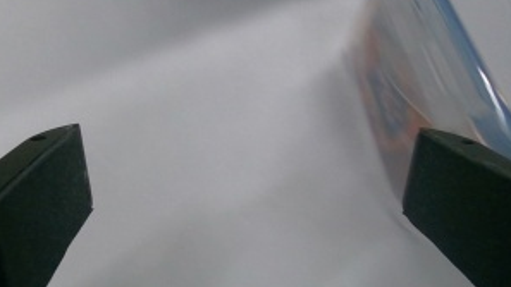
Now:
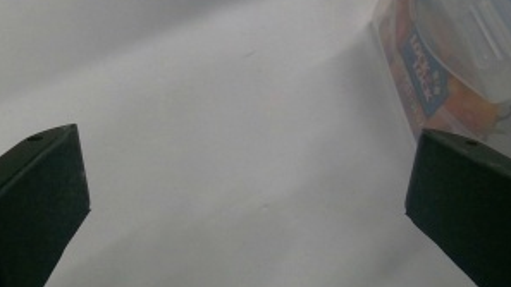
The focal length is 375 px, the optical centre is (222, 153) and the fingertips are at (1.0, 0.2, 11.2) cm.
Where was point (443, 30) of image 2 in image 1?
[401, 64]
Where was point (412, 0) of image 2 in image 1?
[378, 34]
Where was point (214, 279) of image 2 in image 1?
[208, 285]
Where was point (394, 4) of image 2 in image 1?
[365, 36]
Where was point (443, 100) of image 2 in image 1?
[402, 124]
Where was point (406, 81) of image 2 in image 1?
[374, 106]
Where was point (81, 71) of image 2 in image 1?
[78, 87]
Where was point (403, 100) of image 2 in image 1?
[371, 122]
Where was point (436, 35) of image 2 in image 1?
[396, 66]
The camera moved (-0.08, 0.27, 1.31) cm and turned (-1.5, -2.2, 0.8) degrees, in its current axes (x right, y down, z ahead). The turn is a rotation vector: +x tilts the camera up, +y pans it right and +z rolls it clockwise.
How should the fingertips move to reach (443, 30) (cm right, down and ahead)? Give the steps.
Match in image 1: (401, 64)
Lens distortion: small
Without the rotation = (401, 64) rotated by (1.5, 2.2, -0.8) degrees = (419, 49)
Disparity in x = 419 - 443 = -24 px
Pixels from centre = 419 - 222 = 197 px
Depth = (focal length * move right - pixels from centre * move ahead) / disparity = (375 * (-0.08) - 197 * 1.31) / (-24) = (-30 - 258.07) / (-24) = -288.07 / (-24) = 12.0 cm
Right of the camera = (x - centre x) * depth / focal length = (443 - 222) * 12.0 / 375 = 7.1 cm
Down from the camera = (y - centre y) * depth / focal length = (30 - 153) * 12.0 / 375 = -3.9 cm
Offset = (right, down, depth) - fingertips = (7.1, -3.9, 12.0) - (1.0, 0.2, 11.2) = (6.1, -4.1, 0.8) cm
Between the fingers? no
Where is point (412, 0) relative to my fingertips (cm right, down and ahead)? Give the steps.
Match in image 1: (378, 34)
Lens distortion: small
Without the rotation = (378, 34) rotated by (1.5, 2.2, -0.8) degrees = (395, 19)
Disparity in y = 19 - 0 = 19 px
Pixels from centre = 19 - 153 = -134 px
Depth = (focal length * move down - pixels from centre * move ahead) / disparity = (375 * 0.27 - (-134) * 1.31) / 19 = (101.25 - (-175.54)) / 19 = 276.79 / 19 = 14.6 cm
Right of the camera = (x - centre x) * depth / focal length = (412 - 222) * 14.6 / 375 = 7.4 cm
Down from the camera = (y - centre y) * depth / focal length = (0 - 153) * 14.6 / 375 = -6.0 cm
Offset = (right, down, depth) - fingertips = (7.4, -6.0, 14.6) - (1.0, 0.2, 11.2) = (6.4, -6.2, 3.4) cm
Between the fingers? no
